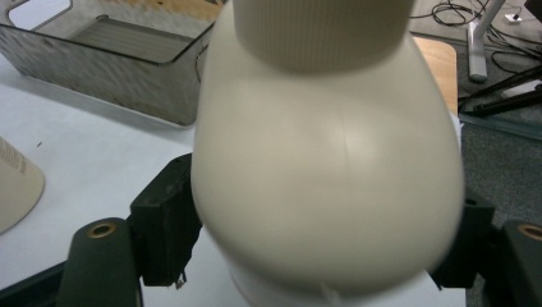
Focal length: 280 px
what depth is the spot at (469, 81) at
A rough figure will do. 1237 mm
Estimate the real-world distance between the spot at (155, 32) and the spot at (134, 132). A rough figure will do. 188 mm
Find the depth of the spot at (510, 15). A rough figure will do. 1534 mm
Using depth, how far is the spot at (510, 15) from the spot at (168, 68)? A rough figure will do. 2048 mm
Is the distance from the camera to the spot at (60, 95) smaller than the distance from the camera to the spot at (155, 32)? yes
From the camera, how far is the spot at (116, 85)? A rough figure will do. 272 mm
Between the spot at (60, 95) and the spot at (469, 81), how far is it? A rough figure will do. 1483 mm
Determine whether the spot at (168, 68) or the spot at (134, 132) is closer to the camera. the spot at (168, 68)
